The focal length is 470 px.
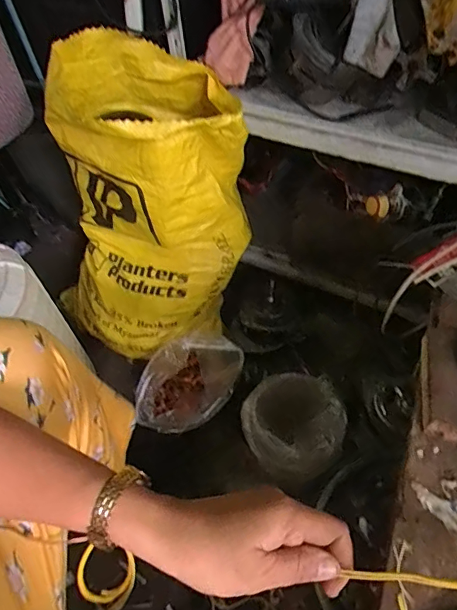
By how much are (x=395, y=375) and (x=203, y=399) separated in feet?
1.19

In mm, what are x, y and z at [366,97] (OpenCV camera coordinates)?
(226, -339, 761)

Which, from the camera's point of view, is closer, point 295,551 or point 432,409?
point 295,551

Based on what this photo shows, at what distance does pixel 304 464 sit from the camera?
653 millimetres

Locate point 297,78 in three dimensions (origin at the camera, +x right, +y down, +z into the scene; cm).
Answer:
(10.7, -35.2, 72.5)

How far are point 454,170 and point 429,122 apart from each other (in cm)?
8.6

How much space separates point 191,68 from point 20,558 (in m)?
0.70

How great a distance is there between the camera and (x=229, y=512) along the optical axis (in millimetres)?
304

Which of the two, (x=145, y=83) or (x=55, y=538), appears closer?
(x=55, y=538)

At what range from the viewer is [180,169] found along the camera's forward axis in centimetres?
62.9

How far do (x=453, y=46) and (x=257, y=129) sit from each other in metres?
0.31

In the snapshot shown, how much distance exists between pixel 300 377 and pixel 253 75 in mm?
495

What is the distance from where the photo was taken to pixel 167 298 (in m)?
0.82

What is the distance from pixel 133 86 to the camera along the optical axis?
0.80 m

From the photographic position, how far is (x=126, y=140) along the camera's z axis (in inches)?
22.69

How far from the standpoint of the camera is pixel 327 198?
893 millimetres

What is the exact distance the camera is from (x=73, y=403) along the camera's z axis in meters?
0.47

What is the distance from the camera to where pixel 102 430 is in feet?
1.78

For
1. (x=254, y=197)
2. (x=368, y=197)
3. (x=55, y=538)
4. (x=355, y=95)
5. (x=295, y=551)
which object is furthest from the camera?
(x=254, y=197)

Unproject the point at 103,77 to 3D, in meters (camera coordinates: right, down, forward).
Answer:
(-0.201, -0.367, 0.750)

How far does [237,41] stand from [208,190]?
244 millimetres

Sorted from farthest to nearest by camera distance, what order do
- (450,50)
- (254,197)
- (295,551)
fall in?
(254,197) → (450,50) → (295,551)
